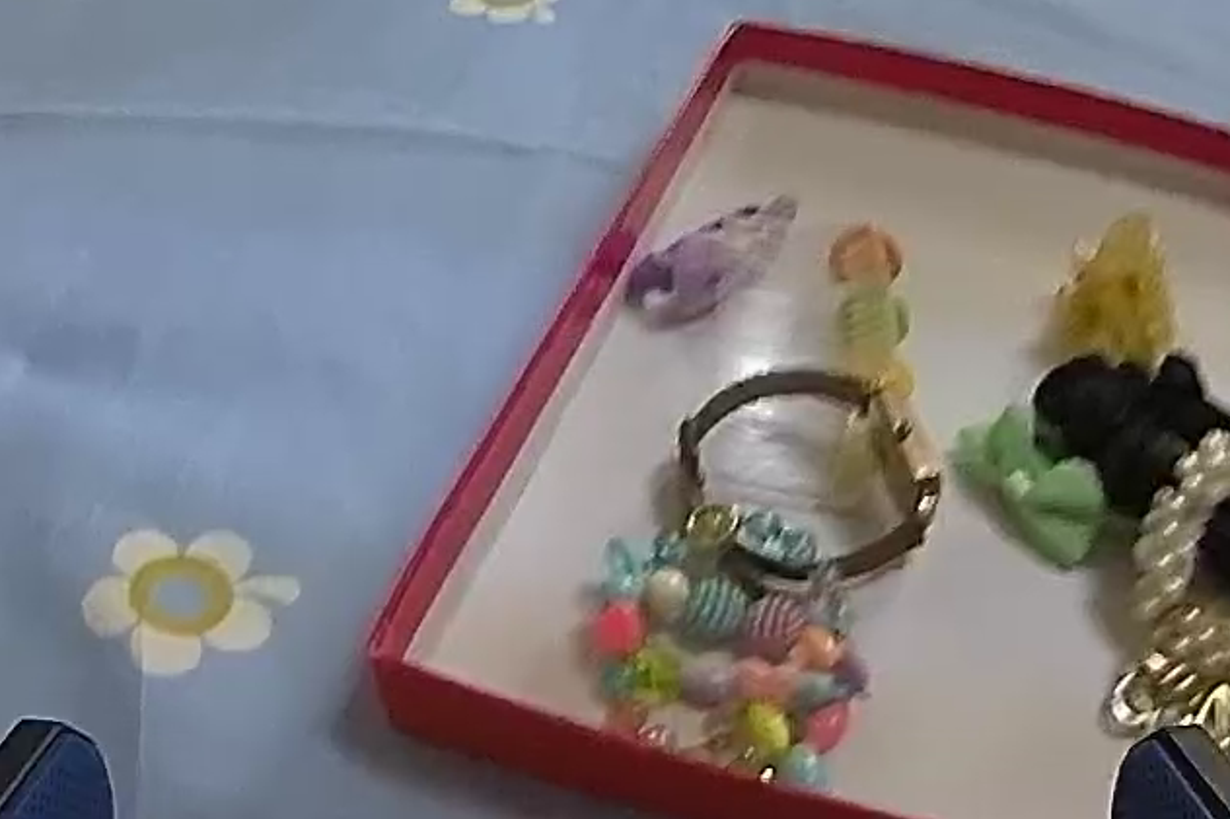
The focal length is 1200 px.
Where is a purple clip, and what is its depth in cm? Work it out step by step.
Pixel: (713, 261)
Edges: (635, 310), (797, 211)
Apparent span = sqrt((797 - 635)^2 + (310 - 211)^2) = 190 px
Actual span ≈ 5.5 cm
Distance from the camera = focal length * actual span / apparent span = 1200 * 5.5 / 190 = 34.7 cm
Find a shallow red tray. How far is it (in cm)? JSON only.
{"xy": [534, 397], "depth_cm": 29.3}
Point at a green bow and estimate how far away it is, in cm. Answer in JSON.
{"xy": [1030, 475], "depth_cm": 28.7}
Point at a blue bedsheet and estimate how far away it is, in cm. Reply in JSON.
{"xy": [203, 203], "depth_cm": 38.1}
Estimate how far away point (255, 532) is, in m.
0.283
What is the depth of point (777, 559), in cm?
26.7
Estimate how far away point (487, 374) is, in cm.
32.6
